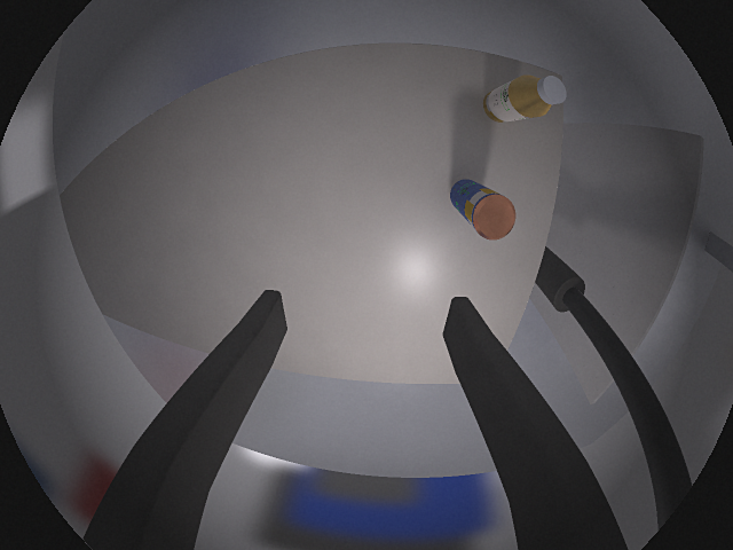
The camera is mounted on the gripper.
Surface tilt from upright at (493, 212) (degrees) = 90
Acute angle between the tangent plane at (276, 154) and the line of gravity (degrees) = 90
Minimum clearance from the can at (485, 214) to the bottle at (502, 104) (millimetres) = 106
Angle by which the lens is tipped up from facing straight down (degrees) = 30
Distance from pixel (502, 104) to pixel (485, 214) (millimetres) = 156
